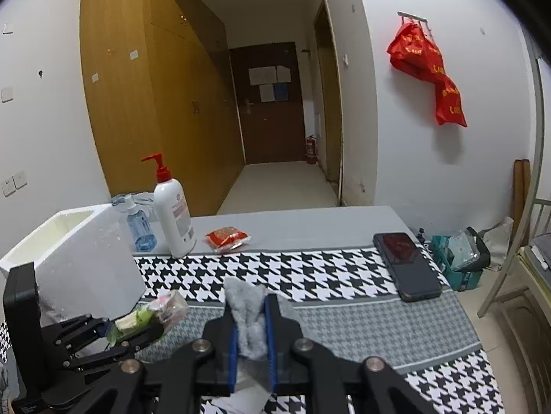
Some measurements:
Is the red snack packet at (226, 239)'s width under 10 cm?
Yep.

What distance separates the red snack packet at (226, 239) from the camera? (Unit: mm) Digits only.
426

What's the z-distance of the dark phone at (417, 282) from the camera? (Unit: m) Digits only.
0.277

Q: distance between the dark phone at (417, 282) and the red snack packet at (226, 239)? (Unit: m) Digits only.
0.331

